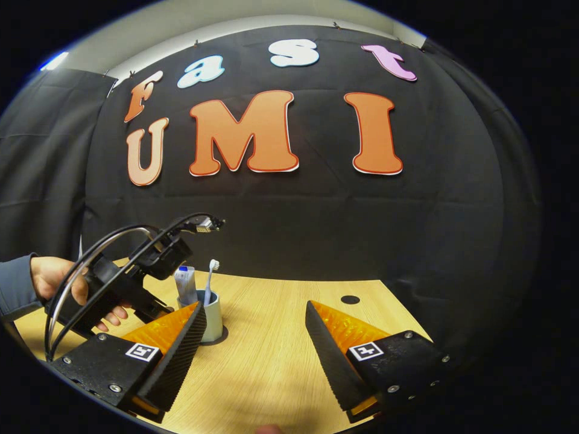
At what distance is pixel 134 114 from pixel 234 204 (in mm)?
747

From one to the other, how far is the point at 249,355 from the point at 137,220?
74.7 centimetres

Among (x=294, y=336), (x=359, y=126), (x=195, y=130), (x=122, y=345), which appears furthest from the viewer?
(x=195, y=130)

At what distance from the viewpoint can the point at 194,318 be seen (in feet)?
0.342

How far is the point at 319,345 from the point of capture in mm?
98

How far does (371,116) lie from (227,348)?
0.724 metres

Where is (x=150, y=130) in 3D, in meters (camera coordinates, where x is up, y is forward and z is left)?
(0.415, 0.559, 0.541)

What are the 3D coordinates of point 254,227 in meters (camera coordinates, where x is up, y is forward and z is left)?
(-0.036, 0.577, 0.104)

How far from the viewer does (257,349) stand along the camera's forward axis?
0.846 feet

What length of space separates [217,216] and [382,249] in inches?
21.06

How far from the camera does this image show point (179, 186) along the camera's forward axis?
1.899 feet

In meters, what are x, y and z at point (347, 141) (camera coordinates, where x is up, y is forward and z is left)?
(0.237, 0.489, -0.169)

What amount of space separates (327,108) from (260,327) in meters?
0.651

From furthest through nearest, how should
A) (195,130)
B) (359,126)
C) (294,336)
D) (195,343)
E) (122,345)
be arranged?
(195,130) > (359,126) > (294,336) > (195,343) > (122,345)

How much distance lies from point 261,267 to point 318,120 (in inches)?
21.34

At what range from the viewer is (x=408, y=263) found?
0.544m

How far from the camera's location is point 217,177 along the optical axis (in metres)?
0.556

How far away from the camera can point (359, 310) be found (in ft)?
1.311

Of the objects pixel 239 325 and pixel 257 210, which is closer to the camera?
pixel 239 325

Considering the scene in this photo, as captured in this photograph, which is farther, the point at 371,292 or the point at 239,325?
the point at 371,292

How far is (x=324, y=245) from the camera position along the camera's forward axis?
0.567 m

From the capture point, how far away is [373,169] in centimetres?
49.6
